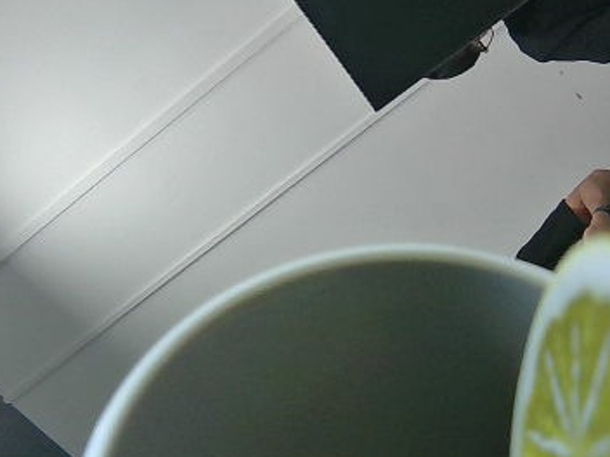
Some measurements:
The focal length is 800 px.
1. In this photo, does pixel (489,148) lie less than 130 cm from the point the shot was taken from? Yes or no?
no
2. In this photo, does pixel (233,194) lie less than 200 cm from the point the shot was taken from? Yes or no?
no
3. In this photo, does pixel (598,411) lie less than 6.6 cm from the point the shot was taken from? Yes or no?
no
